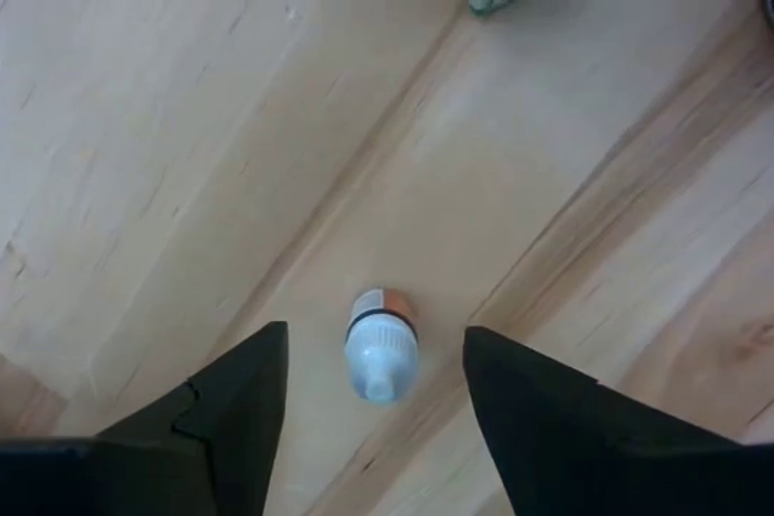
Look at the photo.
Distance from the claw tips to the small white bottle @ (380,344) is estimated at 0.3 cm.
